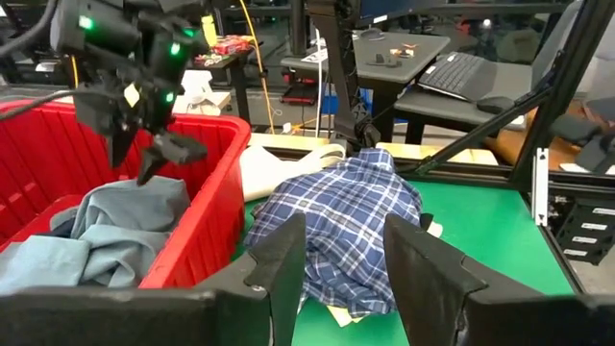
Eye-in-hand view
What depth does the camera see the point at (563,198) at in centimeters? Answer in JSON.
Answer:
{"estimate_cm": 66.9}
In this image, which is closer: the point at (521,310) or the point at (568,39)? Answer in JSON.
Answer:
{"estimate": "point at (521,310)"}
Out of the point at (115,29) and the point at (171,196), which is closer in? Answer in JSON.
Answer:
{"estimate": "point at (115,29)"}
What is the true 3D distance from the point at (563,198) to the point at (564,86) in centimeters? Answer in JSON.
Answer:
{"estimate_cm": 26.4}
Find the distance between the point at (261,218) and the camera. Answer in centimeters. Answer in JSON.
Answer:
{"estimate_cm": 50.0}
